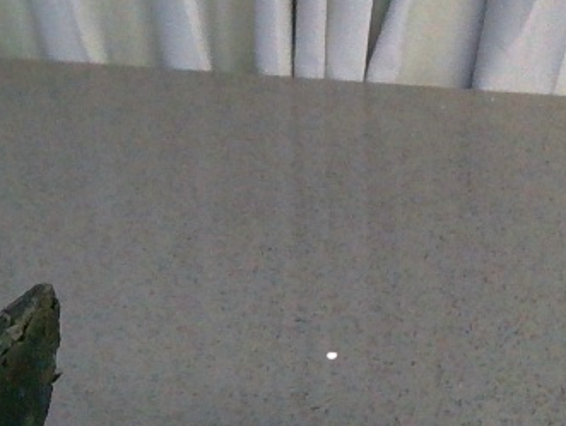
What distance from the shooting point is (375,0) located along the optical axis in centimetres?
61.6

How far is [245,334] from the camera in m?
0.413

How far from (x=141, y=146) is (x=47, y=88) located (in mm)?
172

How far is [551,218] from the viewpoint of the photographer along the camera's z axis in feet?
1.620

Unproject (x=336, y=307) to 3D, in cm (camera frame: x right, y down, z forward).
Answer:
(3.3, 5.8, 42.9)

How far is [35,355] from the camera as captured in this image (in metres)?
0.091

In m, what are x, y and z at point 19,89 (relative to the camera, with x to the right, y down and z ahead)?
(-0.271, -0.127, 0.693)

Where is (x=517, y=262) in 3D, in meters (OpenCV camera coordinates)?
(0.156, 0.033, 0.456)

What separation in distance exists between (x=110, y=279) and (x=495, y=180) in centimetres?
30.0

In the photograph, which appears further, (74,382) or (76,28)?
(76,28)

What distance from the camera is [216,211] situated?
513 mm

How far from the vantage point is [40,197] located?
1.751 ft

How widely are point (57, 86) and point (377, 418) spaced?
0.495 metres

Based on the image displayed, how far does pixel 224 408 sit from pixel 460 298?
0.532ft

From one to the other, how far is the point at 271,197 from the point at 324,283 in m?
0.103

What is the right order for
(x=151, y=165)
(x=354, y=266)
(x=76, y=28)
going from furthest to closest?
1. (x=76, y=28)
2. (x=151, y=165)
3. (x=354, y=266)

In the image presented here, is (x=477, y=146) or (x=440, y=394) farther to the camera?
(x=477, y=146)

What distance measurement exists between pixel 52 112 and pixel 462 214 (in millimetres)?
396

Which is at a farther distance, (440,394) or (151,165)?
(151,165)

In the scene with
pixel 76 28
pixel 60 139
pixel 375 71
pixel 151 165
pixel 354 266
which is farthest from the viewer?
pixel 76 28

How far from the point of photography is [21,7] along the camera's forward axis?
28.95 inches

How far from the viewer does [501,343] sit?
1.315 ft

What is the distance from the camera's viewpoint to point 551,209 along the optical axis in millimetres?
501
